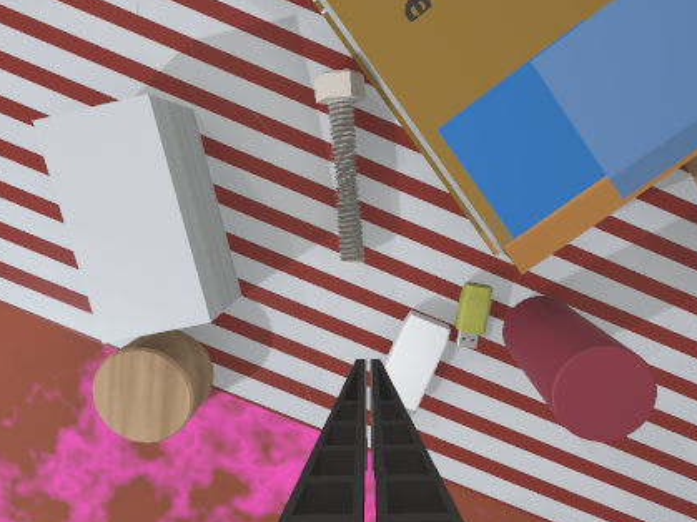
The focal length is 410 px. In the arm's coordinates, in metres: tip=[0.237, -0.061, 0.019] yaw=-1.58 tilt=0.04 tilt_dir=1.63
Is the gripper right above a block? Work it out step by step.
Block: pixel (140, 215)
Where the gripper would land: (371, 323)
Offset right in the image ≈ -0.073 m
Offset up in the image ≈ 0.047 m
Image right, in the arm's axes = (cos(yaw), sin(yaw)) = (cos(-1.58), sin(-1.58)) = (-0.009, -1.000)
Image up, in the arm's axes = (-sin(yaw), cos(yaw)) = (1.000, -0.009)
Move = offset right × image right + offset up × image up = -0.073 × (-0.009, -1.000) + 0.047 × (1.000, -0.009) = (0.048, 0.073) m
Target = tip + move = (0.237, -0.061) + (0.048, 0.073) = (0.285, 0.012) m
Length of the move = √(0.048² + 0.073²) = 0.087 m
Lined up (within 0.02 m)? 0.087 ≥ 0.02, so no
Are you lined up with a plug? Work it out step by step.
Plug: pixel (416, 356)
Where the gripper would land: (371, 323)
Offset right in the image ≈ 0.018 m
Offset up in the image ≈ -0.012 m
Image right, in the arm's axes = (cos(yaw), sin(yaw)) = (cos(-1.58), sin(-1.58)) = (-0.009, -1.000)
Image up, in the arm's axes = (-sin(yaw), cos(yaw)) = (1.000, -0.009)
Move = offset right × image right + offset up × image up = 0.018 × (-0.009, -1.000) + (-0.012) × (1.000, -0.009) = (-0.012, -0.018) m
Target = tip + move = (0.237, -0.061) + (-0.012, -0.018) = (0.225, -0.079) m
Length of the move = √((-0.012)² + (-0.018)²) = 0.022 m
Lined up (within 0.02 m)? 0.022 ≥ 0.02, so no
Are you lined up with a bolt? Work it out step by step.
Bolt: pixel (340, 100)
Where the gripper would land: (371, 323)
Offset right in the image ≈ -0.010 m
Offset up in the image ≈ 0.086 m
Image right, in the arm's axes = (cos(yaw), sin(yaw)) = (cos(-1.58), sin(-1.58)) = (-0.009, -1.000)
Image up, in the arm's axes = (-sin(yaw), cos(yaw)) = (1.000, -0.009)
Move = offset right × image right + offset up × image up = -0.010 × (-0.009, -1.000) + 0.086 × (1.000, -0.009) = (0.086, 0.009) m
Target = tip + move = (0.237, -0.061) + (0.086, 0.009) = (0.323, -0.052) m
Length of the move = √(0.086² + 0.009²) = 0.086 m
Lined up (within 0.02 m)? 0.086 ≥ 0.02, so no
